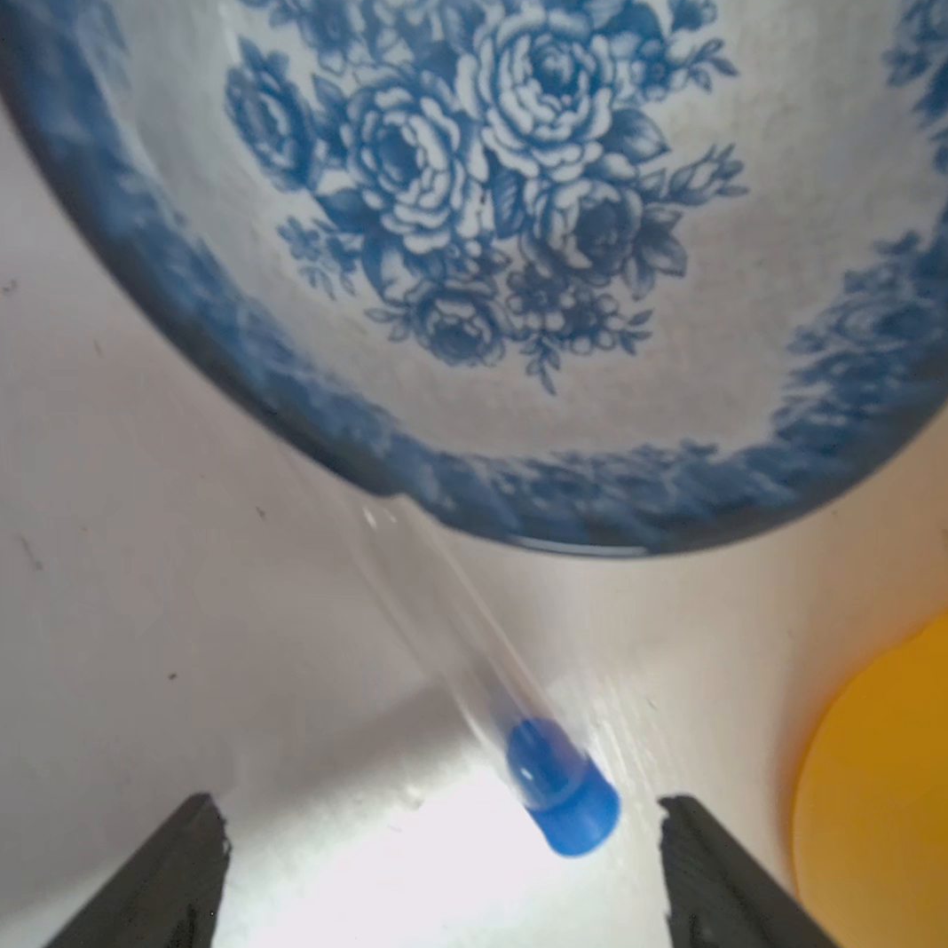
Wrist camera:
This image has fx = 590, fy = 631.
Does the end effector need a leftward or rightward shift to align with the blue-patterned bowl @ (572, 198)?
right
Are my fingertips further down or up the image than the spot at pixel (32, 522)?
down
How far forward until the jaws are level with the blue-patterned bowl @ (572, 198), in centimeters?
5.1
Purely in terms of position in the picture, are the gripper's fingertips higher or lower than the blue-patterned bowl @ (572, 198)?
lower
